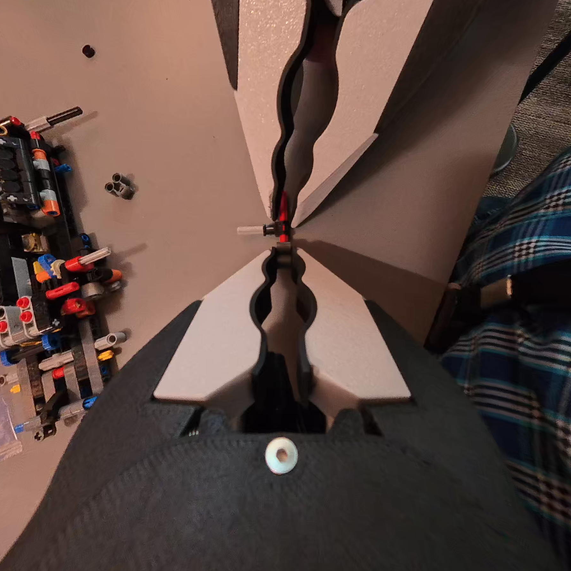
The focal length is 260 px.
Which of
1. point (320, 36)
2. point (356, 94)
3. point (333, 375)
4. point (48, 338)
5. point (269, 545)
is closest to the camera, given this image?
point (269, 545)

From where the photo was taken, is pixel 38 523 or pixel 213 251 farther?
pixel 213 251

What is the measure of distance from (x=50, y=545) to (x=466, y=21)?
0.513ft

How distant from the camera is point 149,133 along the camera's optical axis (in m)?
0.175

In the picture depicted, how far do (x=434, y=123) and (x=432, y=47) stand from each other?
7.5cm

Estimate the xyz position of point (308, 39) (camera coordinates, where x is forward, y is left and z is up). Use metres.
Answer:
(0.093, -0.008, 0.092)

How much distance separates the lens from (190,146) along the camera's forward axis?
0.170 metres

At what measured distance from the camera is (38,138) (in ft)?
0.572

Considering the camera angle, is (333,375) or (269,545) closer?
(269,545)

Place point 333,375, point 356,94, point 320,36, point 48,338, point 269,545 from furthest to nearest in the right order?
1. point 48,338
2. point 320,36
3. point 356,94
4. point 333,375
5. point 269,545

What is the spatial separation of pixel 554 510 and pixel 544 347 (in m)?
0.038

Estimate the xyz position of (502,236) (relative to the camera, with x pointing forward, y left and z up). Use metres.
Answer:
(0.108, -0.090, 0.021)

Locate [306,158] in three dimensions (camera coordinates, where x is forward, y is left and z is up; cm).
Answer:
(15.7, -1.3, 7.9)

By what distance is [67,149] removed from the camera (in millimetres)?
185

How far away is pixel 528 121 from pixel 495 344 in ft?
3.783

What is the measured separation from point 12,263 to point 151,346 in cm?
15.1

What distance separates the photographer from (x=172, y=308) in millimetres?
165

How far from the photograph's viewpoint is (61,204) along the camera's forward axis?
0.174 meters

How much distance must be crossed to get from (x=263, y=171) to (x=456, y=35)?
8.4cm

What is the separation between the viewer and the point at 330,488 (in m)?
0.046

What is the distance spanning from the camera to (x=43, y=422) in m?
0.147

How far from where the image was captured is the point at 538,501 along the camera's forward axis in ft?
0.218

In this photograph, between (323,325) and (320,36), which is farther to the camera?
(320,36)
